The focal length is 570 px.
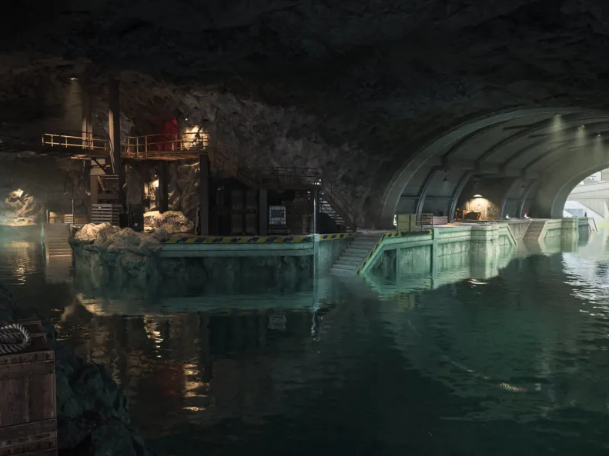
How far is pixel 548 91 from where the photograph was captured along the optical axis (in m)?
28.3

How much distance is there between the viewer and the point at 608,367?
1243 centimetres

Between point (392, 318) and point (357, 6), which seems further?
point (357, 6)

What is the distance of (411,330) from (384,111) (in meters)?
19.1

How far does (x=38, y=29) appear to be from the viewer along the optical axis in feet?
72.9

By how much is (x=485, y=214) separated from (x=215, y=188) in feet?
104

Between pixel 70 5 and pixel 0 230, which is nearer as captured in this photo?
pixel 70 5

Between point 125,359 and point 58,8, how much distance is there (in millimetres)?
14494

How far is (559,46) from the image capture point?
2319 cm

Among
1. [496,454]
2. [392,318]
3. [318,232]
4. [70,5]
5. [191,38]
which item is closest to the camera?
[496,454]

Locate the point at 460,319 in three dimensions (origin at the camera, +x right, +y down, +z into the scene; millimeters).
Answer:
(4728, 2792, 17381)

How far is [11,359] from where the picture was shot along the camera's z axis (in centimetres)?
442

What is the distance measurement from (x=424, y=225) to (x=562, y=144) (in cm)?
1670

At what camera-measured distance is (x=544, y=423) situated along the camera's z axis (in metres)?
9.41

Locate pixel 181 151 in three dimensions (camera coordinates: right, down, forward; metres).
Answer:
(-6.47, -3.99, 29.76)

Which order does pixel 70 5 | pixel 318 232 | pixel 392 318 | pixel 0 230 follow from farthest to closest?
pixel 0 230, pixel 318 232, pixel 70 5, pixel 392 318

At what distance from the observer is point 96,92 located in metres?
35.9

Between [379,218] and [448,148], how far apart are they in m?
7.18

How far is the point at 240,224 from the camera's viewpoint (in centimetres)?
2987

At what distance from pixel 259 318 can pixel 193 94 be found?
18460 millimetres

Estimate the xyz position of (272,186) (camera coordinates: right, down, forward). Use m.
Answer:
(-1.64, -2.15, 29.45)

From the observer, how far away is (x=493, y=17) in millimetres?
22278

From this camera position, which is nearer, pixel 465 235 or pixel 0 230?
pixel 465 235
